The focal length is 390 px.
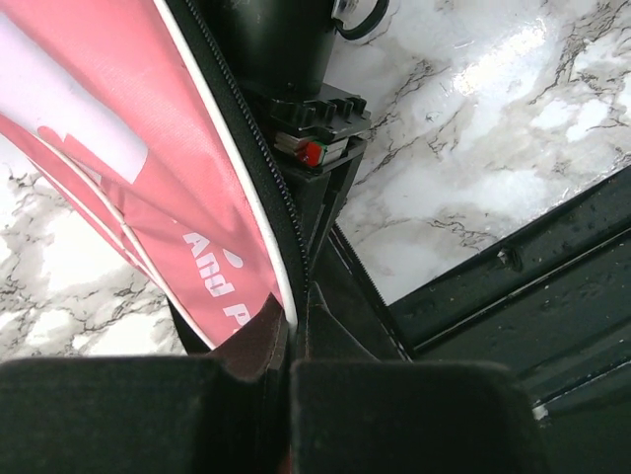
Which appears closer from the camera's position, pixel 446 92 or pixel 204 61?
pixel 204 61

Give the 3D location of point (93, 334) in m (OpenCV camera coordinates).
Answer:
(-0.164, 0.067, 0.279)

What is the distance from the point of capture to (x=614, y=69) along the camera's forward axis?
21.9 cm

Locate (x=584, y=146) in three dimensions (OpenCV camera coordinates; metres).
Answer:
(0.156, -0.056, 0.223)

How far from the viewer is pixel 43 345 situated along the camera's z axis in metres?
0.286

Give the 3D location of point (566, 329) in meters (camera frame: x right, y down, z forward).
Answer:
(0.149, 0.052, 0.229)

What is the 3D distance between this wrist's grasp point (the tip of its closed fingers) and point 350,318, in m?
0.113

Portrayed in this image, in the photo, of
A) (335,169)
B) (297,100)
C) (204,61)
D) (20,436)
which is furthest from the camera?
(335,169)

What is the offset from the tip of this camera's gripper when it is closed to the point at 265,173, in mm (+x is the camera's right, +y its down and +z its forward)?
(-8, -38, -43)

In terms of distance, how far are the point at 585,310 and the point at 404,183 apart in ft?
0.430

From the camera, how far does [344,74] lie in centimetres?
24.3

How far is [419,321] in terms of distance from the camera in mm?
243

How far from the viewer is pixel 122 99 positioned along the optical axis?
4.52 inches

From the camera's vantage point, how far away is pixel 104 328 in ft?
0.911

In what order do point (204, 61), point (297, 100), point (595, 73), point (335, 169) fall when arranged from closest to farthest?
point (204, 61) → point (297, 100) → point (335, 169) → point (595, 73)

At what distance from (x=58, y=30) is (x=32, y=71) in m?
0.022

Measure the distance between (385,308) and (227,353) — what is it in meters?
0.177

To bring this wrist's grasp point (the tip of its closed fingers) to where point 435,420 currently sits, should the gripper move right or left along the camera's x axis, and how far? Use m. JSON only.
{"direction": "right", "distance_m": 0.016}

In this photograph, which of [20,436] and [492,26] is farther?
[492,26]

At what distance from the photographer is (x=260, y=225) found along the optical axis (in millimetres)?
104

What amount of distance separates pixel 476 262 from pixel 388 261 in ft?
0.175

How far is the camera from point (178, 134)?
0.373ft

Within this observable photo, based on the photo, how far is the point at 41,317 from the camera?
0.936 ft

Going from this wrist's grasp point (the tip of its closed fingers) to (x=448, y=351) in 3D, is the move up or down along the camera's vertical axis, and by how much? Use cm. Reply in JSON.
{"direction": "down", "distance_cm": 5.0}

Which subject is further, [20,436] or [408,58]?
[408,58]

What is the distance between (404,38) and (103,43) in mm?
183

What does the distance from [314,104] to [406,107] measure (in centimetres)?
11.4
